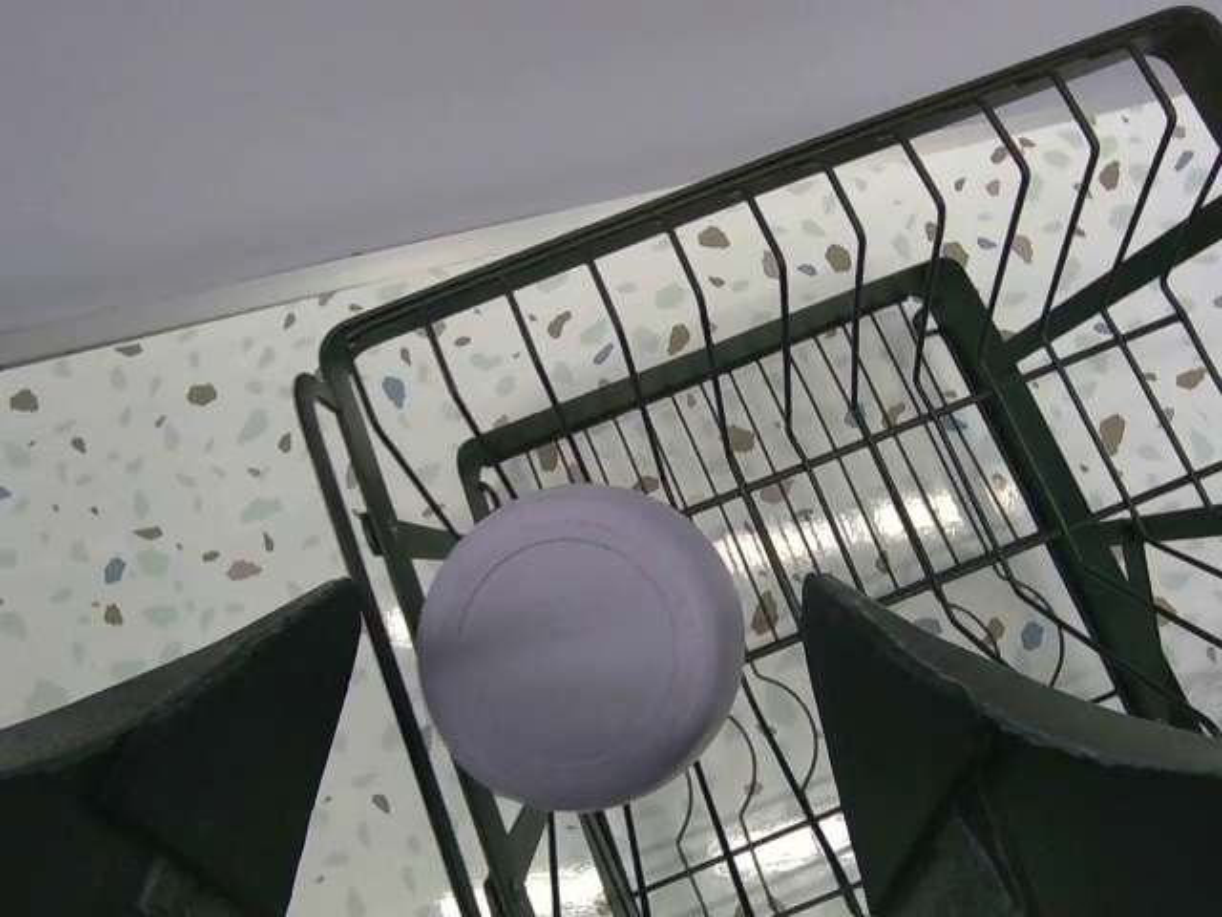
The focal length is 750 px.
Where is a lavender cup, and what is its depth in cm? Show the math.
Position in the image: (579, 640)
Edges: (435, 720), (728, 573)
Span in pixels = √((728 − 435)² + (720 − 573)²) = 328 px
True span ≈ 5.6 cm
Depth = focal length × true span ÷ span in pixels = 750 × 5.6 ÷ 328 = 12.8 cm
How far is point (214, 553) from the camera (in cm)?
44.4
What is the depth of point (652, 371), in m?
0.395
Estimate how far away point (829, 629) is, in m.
0.128
